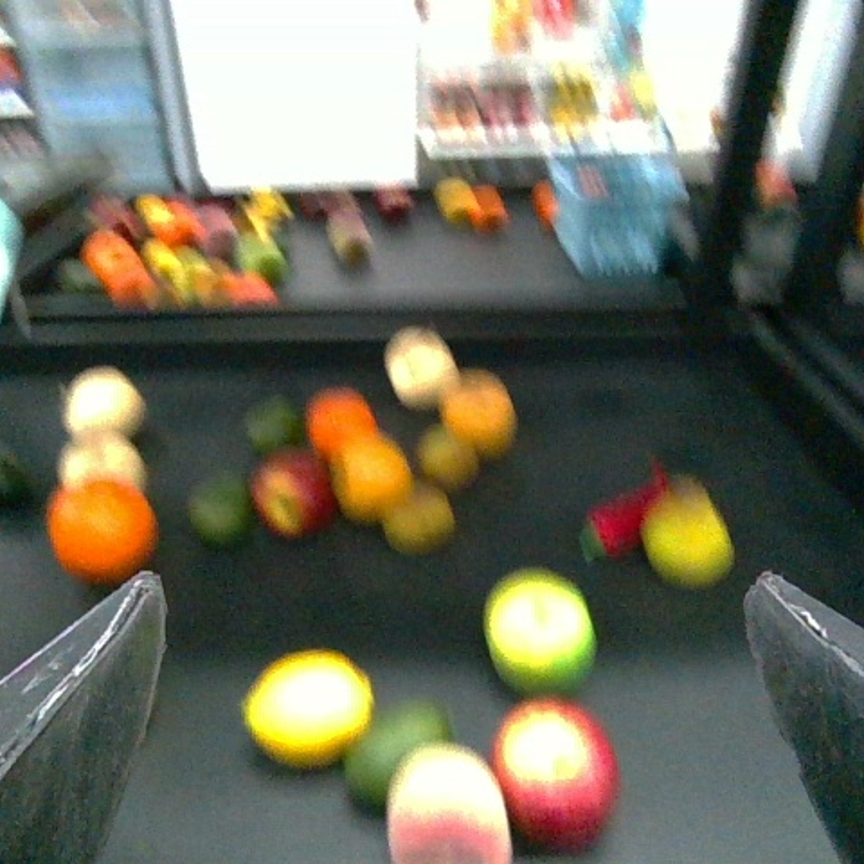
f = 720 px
From the fingertips, how far forward (along the gripper axis) is the lemon @ (308,706)? Answer in centimetres.
Answer: Around 26.6 centimeters.
What lateral offset separates the lemon @ (308,706) from the gripper's fingertips? Answer in centimetres.
Answer: Left by 6.6 centimeters.
